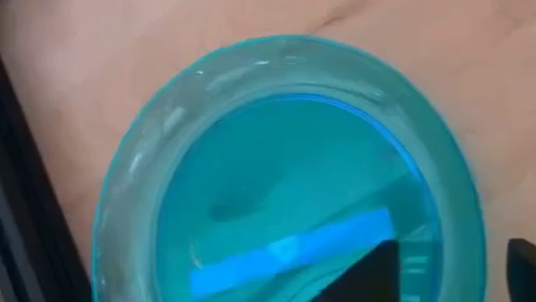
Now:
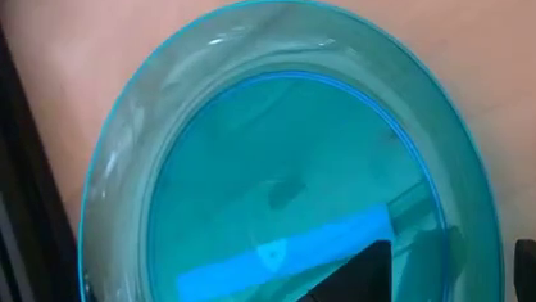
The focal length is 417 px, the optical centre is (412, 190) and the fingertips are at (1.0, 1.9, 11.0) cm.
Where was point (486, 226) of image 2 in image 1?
[474, 225]
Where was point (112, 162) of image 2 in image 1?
[136, 161]
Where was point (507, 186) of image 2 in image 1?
[487, 192]
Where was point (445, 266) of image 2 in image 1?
[436, 260]
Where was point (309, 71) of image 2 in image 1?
[323, 94]
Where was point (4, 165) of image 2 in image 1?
[3, 169]
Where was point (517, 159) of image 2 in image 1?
[493, 171]
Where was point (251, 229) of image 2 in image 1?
[260, 225]
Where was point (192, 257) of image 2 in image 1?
[202, 252]
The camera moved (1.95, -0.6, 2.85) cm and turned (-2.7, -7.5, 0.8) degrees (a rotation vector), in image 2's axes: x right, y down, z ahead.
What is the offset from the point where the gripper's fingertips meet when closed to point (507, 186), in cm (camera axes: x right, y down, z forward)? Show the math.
Match in image 1: (487, 192)
Lens distortion: small
With the camera's turn undone = (487, 192) rotated by (2.7, 7.5, -0.8) degrees = (545, 171)
Parallax in x = 545 - 507 = 38 px
Pixels from centre = 545 - 412 = 133 px
Depth = (focal length * move right - pixels from centre * move ahead) / parallax = (417 * 1.95 - 133 * 2.85) / 38 = (813.15 - 379.05) / 38 = 434.1 / 38 = 11.4 cm
Right of the camera = (x - centre x) * depth / focal length = (507 - 412) * 11.4 / 417 = 2.6 cm
Down from the camera = (y - centre y) * depth / focal length = (186 - 190) * 11.4 / 417 = -0.1 cm
From the fingertips = (right, down, depth) - fingertips = (2.6, -0.1, 11.4) - (1.0, 1.9, 11.0) = (1.6, -2.0, 0.4) cm
Between the fingers? maybe
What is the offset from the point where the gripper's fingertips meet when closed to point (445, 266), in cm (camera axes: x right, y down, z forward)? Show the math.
Match in image 1: (436, 260)
Lens distortion: small
With the camera's turn undone = (436, 260) rotated by (2.7, 7.5, -0.8) degrees = (492, 240)
Parallax in x = 492 - 445 = 47 px
Pixels from centre = 492 - 412 = 80 px
Depth = (focal length * move right - pixels from centre * move ahead) / parallax = (417 * 1.95 - 80 * 2.85) / 47 = (813.15 - 228) / 47 = 585.15 / 47 = 12.4 cm
Right of the camera = (x - centre x) * depth / focal length = (445 - 412) * 12.4 / 417 = 1.0 cm
Down from the camera = (y - centre y) * depth / focal length = (266 - 190) * 12.4 / 417 = 2.3 cm
From the fingertips = (right, down, depth) - fingertips = (1.0, 2.3, 12.4) - (1.0, 1.9, 11.0) = (0.0, 0.4, 1.4) cm
Between the fingers? maybe
